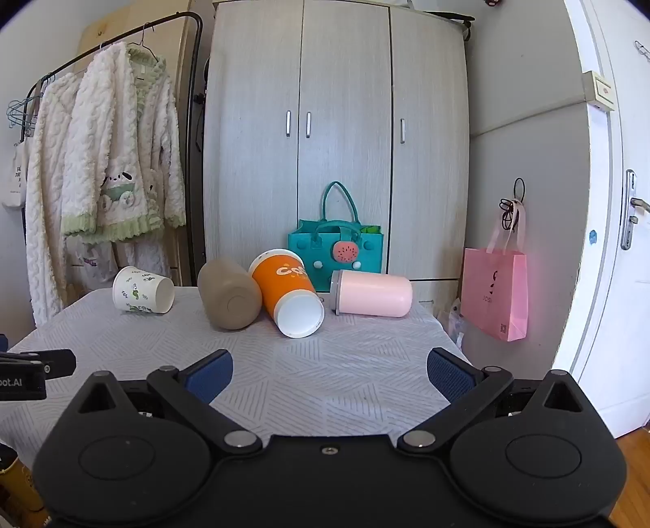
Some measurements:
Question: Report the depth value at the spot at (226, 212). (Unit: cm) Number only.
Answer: 103.2

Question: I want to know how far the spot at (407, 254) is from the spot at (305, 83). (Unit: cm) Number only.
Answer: 76.2

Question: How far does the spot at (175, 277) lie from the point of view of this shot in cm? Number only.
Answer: 117.3

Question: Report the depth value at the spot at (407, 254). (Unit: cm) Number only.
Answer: 115.8

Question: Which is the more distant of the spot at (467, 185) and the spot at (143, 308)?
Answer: spot at (467, 185)

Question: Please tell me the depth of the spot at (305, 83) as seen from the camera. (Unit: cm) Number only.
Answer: 91.8

